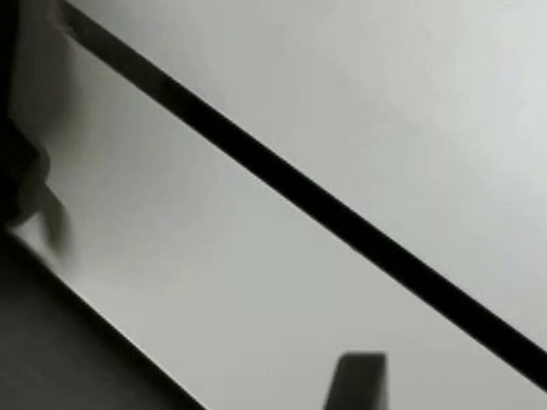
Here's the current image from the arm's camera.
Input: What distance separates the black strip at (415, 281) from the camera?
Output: About 21.2 in.
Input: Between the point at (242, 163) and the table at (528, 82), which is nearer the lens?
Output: The table at (528, 82).
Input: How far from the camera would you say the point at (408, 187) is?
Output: About 21.0 in.
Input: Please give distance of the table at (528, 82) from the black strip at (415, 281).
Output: About 4.9 in.
